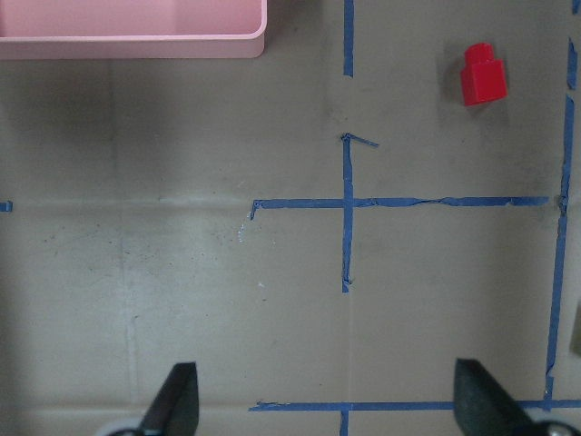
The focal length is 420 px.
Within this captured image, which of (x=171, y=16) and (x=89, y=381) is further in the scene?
(x=89, y=381)

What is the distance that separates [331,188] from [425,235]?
11.7 cm

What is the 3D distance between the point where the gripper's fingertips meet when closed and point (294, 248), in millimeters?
311

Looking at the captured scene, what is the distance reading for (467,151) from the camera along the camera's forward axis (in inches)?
17.92

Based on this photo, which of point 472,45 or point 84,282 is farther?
point 84,282

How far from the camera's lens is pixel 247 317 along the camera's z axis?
0.480 m

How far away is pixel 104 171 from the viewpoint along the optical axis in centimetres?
45.8

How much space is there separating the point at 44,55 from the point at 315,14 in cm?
27.6

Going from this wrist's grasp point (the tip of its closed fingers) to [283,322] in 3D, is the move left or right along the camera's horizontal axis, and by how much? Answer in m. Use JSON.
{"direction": "left", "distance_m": 0.025}

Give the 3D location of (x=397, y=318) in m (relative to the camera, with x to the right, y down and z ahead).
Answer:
(0.116, 0.118, 0.480)

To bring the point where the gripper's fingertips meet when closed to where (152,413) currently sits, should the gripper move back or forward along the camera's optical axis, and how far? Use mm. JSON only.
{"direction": "back", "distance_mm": 48}

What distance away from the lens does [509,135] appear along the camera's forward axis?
0.453 meters

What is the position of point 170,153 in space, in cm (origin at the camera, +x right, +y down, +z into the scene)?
(-13.7, -6.7, 45.6)

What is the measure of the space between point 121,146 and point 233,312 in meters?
0.222

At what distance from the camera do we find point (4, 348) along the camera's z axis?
0.485 m

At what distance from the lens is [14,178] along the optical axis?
45.9 cm

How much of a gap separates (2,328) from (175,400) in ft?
1.576

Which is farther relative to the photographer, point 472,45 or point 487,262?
point 487,262

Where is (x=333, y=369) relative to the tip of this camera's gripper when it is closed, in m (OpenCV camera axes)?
(0.033, 0.119, 0.328)

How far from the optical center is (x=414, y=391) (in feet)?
1.612

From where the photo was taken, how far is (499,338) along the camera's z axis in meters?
0.483

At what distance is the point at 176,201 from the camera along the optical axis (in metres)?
0.462

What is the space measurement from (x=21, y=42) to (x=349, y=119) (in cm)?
31.0

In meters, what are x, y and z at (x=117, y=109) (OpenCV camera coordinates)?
(-0.191, -0.113, 0.449)

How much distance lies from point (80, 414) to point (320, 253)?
13.54 inches
